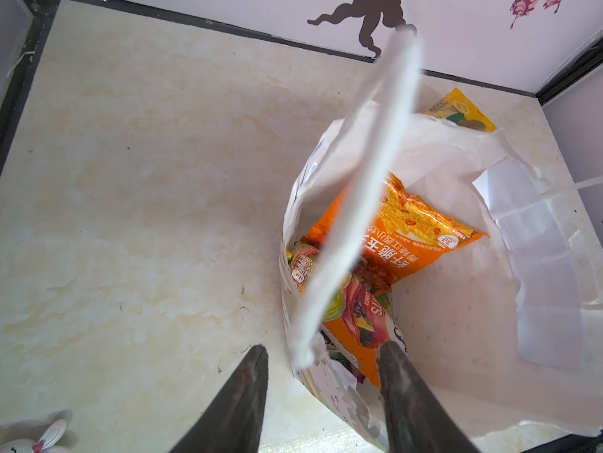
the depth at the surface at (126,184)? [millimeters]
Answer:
It's roughly 369 mm from the lens.
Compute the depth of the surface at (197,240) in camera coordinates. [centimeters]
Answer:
Roughly 36.7 cm from the viewpoint.
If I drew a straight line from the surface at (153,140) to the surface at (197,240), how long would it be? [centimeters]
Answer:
About 16.1 cm apart.
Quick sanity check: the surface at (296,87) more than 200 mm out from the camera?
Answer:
yes
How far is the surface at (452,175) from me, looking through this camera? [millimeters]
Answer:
It's 222 mm away.
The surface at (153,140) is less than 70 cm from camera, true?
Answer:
yes
